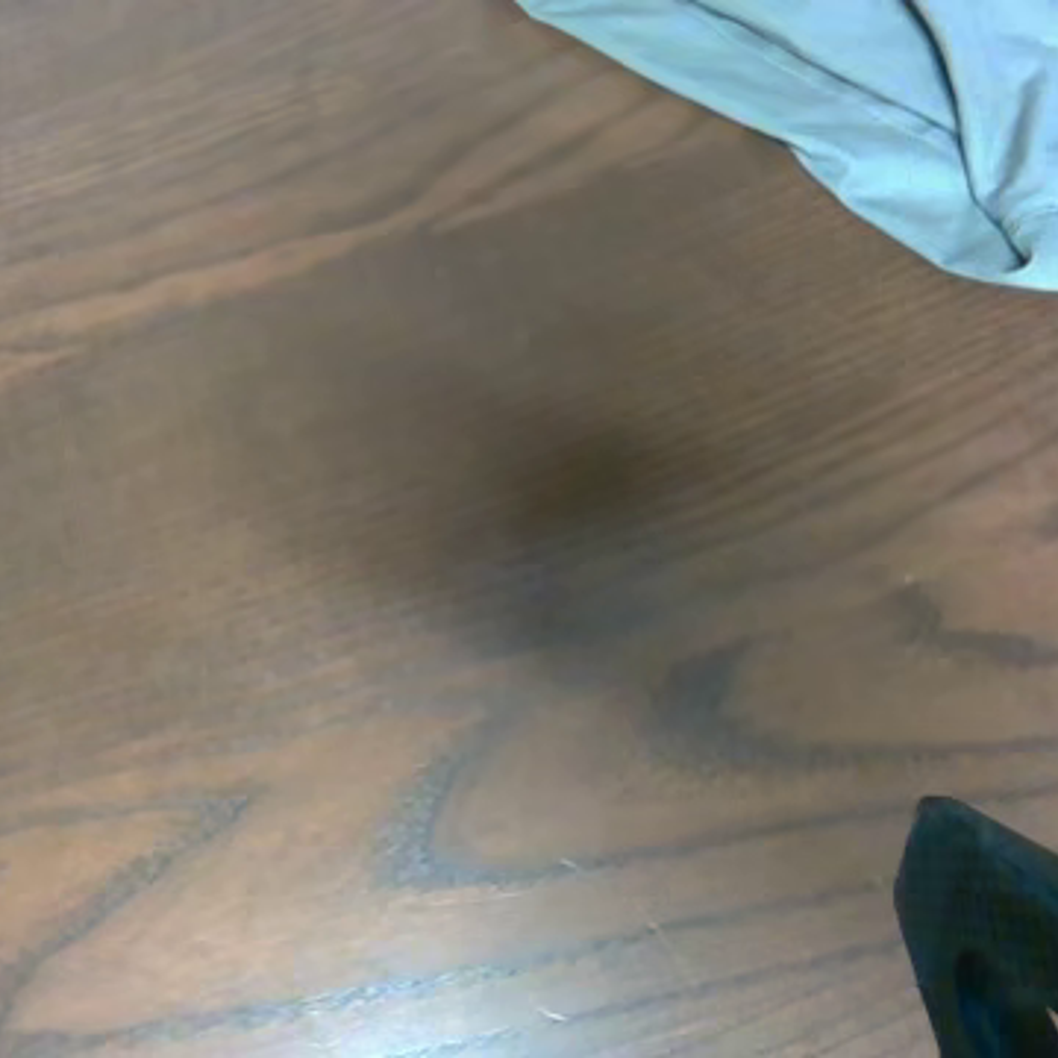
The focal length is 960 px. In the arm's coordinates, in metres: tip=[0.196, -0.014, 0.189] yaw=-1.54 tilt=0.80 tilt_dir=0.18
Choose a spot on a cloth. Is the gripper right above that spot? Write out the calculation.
Cloth: at (1044, 133)
Going straight down, the gripper lands at: (534, 884)
Error right in the image ≈ 0.186 m
Error up in the image ≈ 0.242 m
Image right, in the arm's axes = (cos(yaw), sin(yaw)) = (cos(-1.54), sin(-1.54)) = (0.031, -1.000)
Image up, in the arm's axes = (-sin(yaw), cos(yaw)) = (1.000, 0.031)
Move = error right * image right + error up * image up = 0.186 * (0.031, -1.000) + 0.242 * (1.000, 0.031) = (0.248, -0.178) m
Goal = tip + move = (0.196, -0.014) + (0.248, -0.178) = (0.444, -0.192) m
Length of the move = sqrt(0.248^2 + (-0.178)^2) = 0.305 m
Lined up (within 0.02 m)? 0.305 >= 0.02, so no
